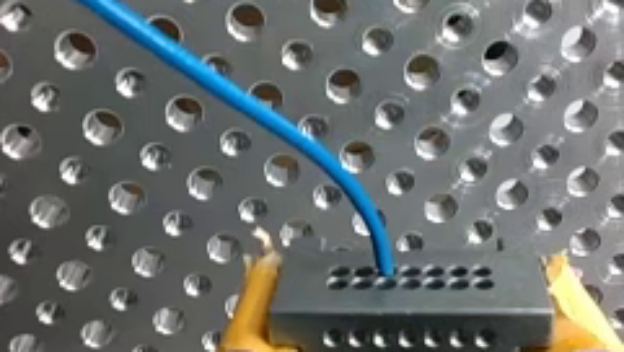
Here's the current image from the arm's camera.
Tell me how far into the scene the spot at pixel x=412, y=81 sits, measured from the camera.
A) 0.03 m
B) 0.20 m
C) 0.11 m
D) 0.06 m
B
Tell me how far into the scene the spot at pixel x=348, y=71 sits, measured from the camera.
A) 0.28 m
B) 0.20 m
B
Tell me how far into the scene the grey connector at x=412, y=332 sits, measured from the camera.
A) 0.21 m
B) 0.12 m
B
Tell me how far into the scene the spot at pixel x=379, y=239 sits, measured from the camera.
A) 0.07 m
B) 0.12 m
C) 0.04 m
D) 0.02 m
B
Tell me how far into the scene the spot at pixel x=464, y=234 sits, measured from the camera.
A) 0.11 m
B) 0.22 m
B
